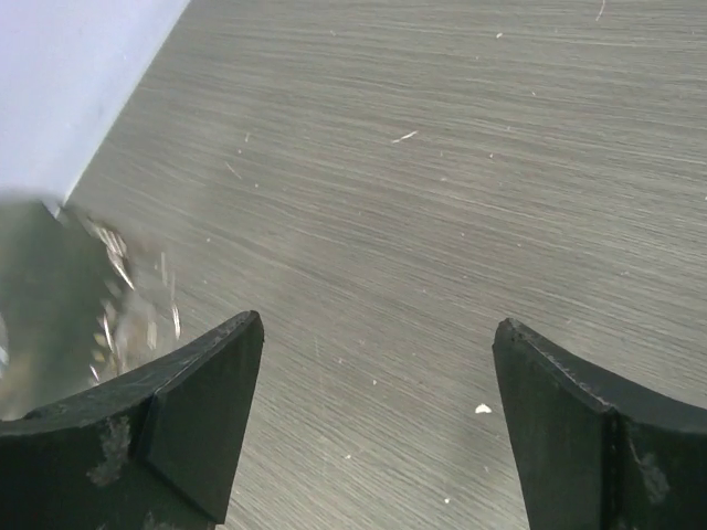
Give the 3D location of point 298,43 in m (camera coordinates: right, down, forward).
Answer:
(-0.060, -0.247, 0.539)

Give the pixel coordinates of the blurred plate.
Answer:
(33,293)

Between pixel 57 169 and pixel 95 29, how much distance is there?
0.199 meters

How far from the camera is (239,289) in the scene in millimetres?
451

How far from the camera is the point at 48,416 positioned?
7.7cm

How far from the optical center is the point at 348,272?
1.322ft

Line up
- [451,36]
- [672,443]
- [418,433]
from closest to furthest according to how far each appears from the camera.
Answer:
[672,443]
[418,433]
[451,36]

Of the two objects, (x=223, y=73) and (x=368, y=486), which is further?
(x=223, y=73)

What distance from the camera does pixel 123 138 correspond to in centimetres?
63.1

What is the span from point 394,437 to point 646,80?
0.323m

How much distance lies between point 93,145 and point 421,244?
50.8 cm

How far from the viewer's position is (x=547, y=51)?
0.390 meters

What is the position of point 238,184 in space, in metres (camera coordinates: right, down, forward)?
(-0.118, -0.082, 0.502)

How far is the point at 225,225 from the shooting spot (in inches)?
19.25

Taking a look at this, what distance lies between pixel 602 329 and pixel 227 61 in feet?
1.692

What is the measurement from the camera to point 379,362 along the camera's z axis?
362mm

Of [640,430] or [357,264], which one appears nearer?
[640,430]

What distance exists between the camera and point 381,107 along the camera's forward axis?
17.76 inches
